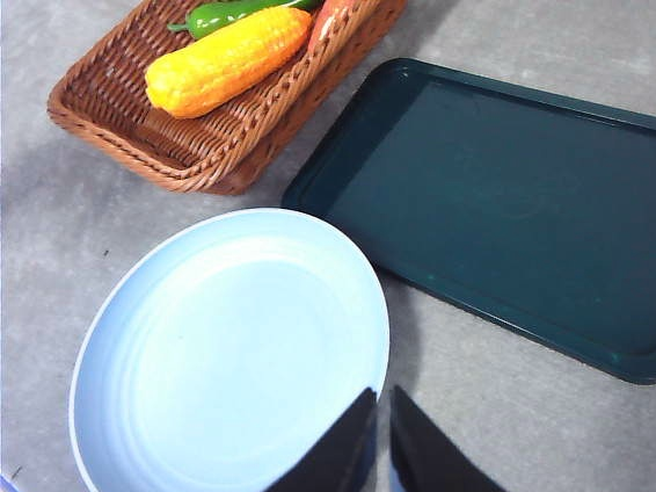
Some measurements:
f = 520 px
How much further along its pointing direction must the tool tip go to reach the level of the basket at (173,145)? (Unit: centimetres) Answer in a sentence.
Ignoring sideways offset, the basket at (173,145) is ahead of the fingertips along the approach axis by 31.3 centimetres.

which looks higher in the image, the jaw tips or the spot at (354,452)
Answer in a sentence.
The jaw tips are higher in the image.

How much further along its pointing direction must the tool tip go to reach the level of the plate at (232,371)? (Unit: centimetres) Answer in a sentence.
Ignoring sideways offset, the plate at (232,371) is ahead of the fingertips along the approach axis by 17.5 centimetres.

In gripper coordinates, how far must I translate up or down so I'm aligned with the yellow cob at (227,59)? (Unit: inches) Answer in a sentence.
The up/down offset of the yellow cob at (227,59) from the tool axis, in the gripper's frame, is 3.2 inches up.

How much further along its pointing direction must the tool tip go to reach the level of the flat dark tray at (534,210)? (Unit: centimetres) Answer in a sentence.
Ignoring sideways offset, the flat dark tray at (534,210) is ahead of the fingertips along the approach axis by 20.6 centimetres.

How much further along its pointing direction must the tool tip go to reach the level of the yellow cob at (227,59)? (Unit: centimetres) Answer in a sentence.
Ignoring sideways offset, the yellow cob at (227,59) is ahead of the fingertips along the approach axis by 31.7 centimetres.

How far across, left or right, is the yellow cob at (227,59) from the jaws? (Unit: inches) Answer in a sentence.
The left/right gap between the gripper fingers and the yellow cob at (227,59) measures 4.4 inches to the left.

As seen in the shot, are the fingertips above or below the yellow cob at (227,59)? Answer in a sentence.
The fingertips appear below the yellow cob at (227,59) in the shot.

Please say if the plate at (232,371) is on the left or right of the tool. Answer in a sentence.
From the hand's current position, the plate at (232,371) is to the left.

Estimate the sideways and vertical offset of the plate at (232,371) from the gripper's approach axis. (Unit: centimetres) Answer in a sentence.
In the gripper frame, pointing the fingers straight at the plate at (232,371) calls for a shift of 9.2 centimetres to the left and 9.9 centimetres down.

